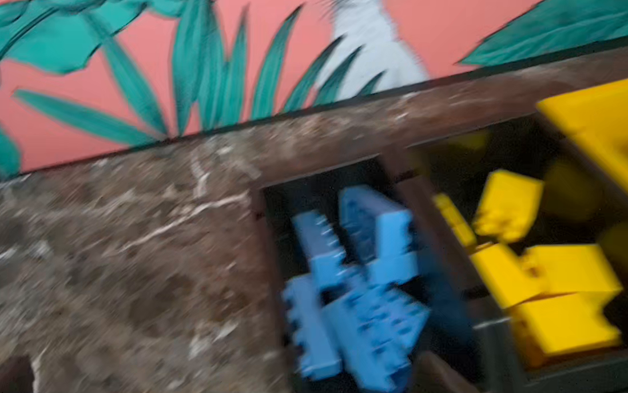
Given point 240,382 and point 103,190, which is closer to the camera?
point 240,382

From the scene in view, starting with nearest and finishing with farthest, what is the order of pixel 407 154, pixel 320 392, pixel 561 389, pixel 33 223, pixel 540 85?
1. pixel 561 389
2. pixel 320 392
3. pixel 407 154
4. pixel 33 223
5. pixel 540 85

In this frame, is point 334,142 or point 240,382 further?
point 334,142

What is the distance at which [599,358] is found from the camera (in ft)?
0.929

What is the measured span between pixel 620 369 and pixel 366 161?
0.596 ft

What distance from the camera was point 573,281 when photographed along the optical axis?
320 millimetres

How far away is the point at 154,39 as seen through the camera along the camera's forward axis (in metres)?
0.394

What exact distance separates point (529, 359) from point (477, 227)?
93mm

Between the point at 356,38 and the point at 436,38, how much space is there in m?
0.097

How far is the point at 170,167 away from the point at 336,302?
0.259 meters

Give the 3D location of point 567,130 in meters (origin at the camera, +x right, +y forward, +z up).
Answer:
(0.178, 0.335, 0.049)

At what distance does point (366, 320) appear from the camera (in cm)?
30.9

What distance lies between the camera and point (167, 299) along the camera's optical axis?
352 millimetres

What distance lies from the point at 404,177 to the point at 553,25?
33.6 cm

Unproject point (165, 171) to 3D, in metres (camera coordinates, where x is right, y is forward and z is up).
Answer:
(-0.180, 0.439, 0.028)

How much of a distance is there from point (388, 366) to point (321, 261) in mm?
76

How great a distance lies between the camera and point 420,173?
321 millimetres

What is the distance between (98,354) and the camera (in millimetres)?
323

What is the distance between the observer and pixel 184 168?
17.37 inches

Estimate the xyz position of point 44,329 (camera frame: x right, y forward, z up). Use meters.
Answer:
(-0.260, 0.335, -0.123)

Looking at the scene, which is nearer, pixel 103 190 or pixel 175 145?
pixel 103 190

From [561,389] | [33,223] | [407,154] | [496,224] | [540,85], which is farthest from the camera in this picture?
[540,85]

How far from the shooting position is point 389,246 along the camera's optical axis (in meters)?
0.306
